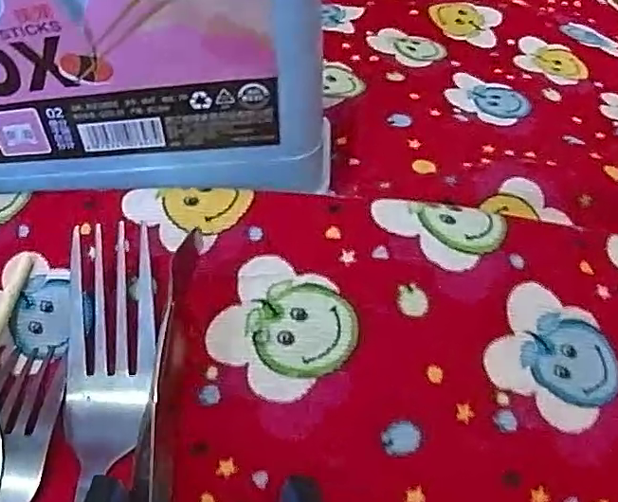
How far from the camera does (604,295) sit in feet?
0.49

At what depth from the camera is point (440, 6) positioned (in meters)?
0.29

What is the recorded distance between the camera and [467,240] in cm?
16.1

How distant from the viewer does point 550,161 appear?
0.21m

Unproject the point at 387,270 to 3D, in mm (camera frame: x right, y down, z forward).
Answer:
(21, 5, 155)

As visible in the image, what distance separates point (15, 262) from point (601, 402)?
0.564 ft

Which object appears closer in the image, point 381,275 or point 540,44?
point 381,275

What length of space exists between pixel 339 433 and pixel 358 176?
4.12 inches

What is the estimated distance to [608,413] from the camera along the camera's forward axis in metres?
0.13

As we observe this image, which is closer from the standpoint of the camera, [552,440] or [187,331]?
[552,440]

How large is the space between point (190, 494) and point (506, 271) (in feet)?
0.33

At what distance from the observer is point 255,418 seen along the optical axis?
0.13 m

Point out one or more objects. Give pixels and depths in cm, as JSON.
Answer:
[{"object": "knife", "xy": [152, 445], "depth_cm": 12.4}, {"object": "empty box", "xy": [46, 1], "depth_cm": 13.3}]

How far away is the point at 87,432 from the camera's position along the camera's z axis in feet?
0.43

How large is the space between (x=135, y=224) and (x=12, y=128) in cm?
5.2

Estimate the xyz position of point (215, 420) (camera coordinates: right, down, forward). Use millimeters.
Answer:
(-22, 40, 134)

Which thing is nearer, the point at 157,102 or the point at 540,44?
the point at 157,102

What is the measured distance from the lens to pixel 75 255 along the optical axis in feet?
0.54
